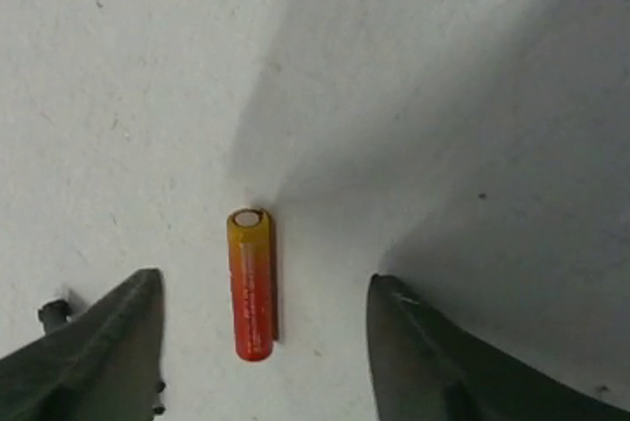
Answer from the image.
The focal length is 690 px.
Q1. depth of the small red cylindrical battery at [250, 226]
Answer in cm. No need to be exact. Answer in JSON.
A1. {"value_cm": 16}

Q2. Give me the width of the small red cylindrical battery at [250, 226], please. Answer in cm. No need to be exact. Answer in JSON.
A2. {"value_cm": 1}

